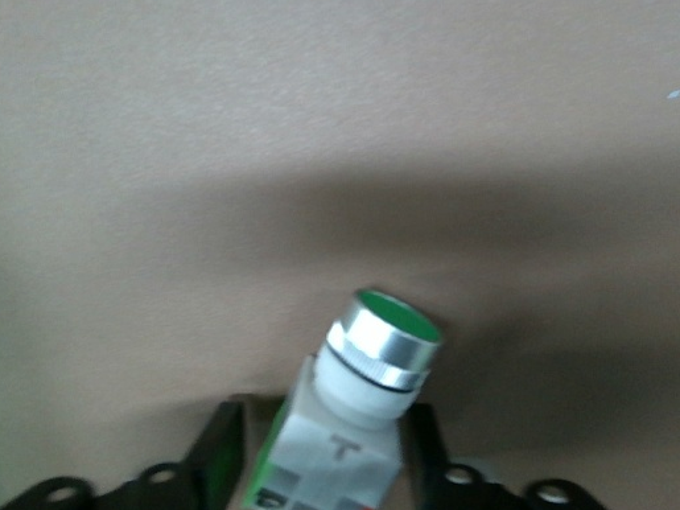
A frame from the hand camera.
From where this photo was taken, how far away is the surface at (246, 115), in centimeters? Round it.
14 cm
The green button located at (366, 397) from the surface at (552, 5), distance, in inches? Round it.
4 in
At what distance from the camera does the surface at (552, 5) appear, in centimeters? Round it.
13 cm
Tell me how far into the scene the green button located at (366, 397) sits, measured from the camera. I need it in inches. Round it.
5 in
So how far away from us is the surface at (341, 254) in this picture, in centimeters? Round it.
15 cm
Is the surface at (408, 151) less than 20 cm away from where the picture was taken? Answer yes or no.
Yes
